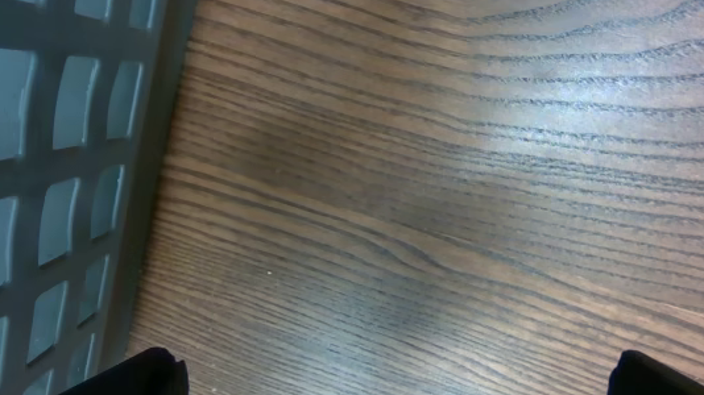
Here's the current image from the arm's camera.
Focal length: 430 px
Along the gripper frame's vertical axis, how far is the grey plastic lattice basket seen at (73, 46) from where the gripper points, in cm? Up 6.5 centimeters
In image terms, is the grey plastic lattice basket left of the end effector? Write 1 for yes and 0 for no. 1
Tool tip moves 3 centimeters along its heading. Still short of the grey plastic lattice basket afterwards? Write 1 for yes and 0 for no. 1
